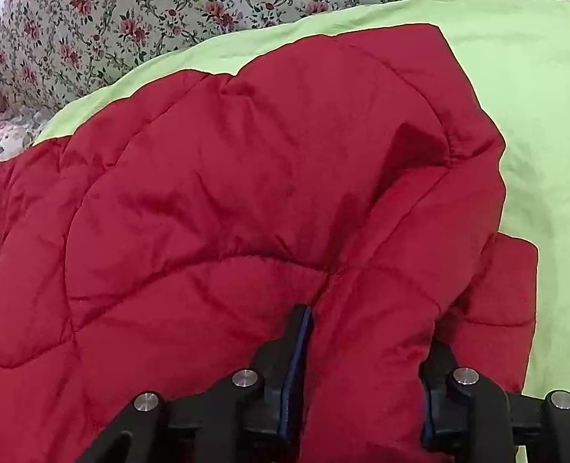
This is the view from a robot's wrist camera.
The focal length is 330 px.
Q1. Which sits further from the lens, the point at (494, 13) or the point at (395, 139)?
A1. point at (494, 13)

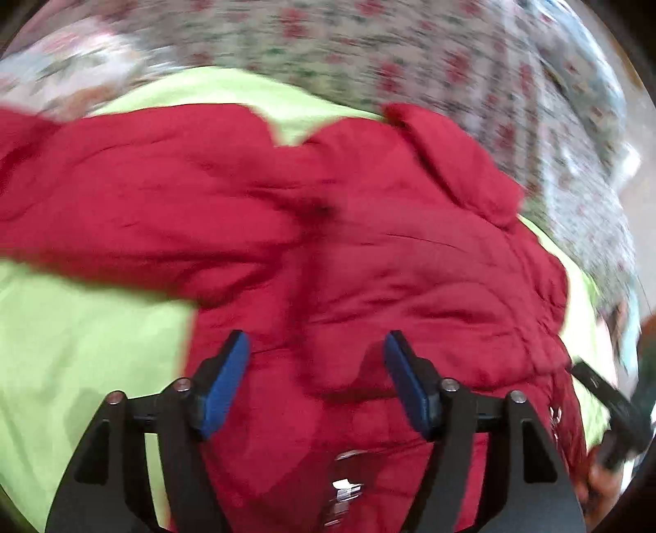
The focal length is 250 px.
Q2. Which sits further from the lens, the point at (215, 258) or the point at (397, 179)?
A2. point at (397, 179)

